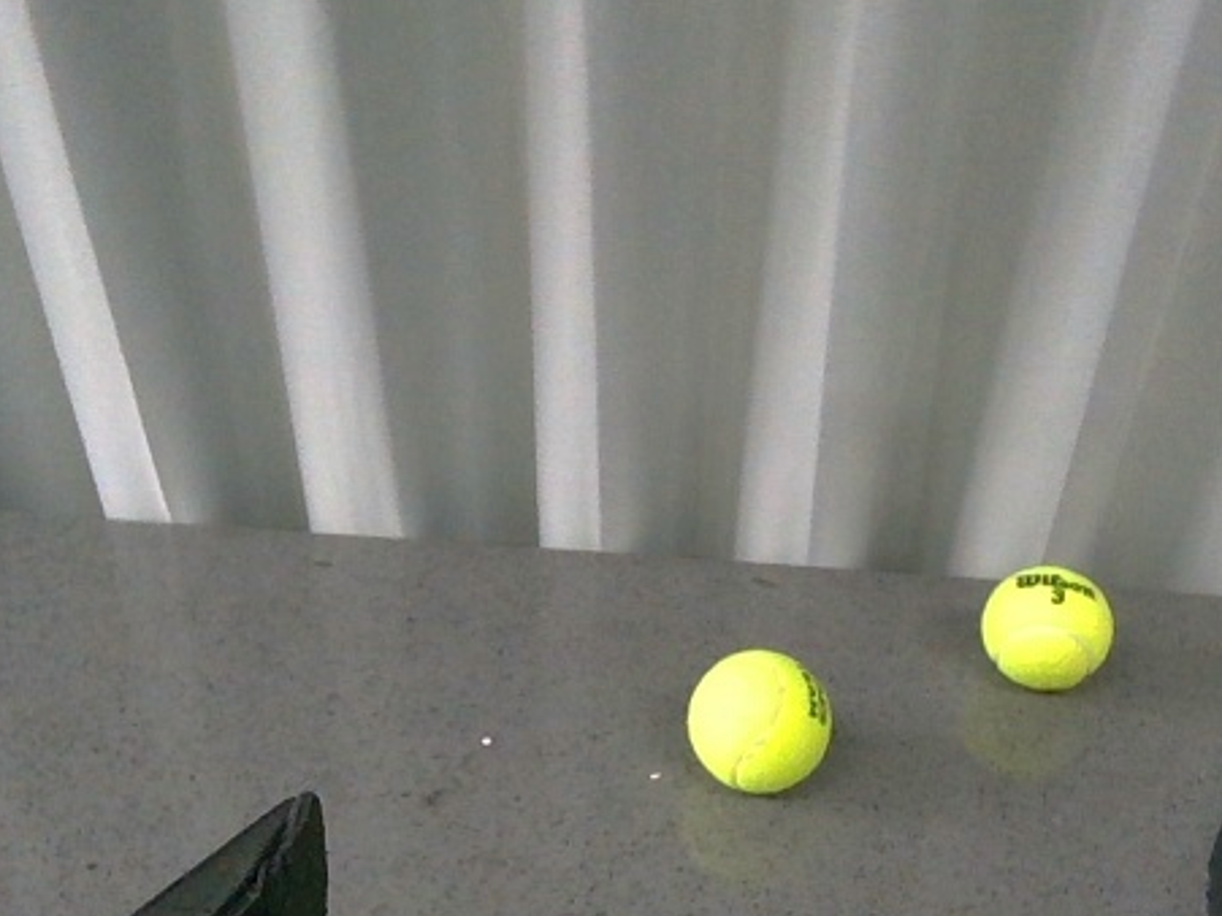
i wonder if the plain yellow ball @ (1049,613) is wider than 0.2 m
nope
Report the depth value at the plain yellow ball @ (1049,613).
approximately 580 mm
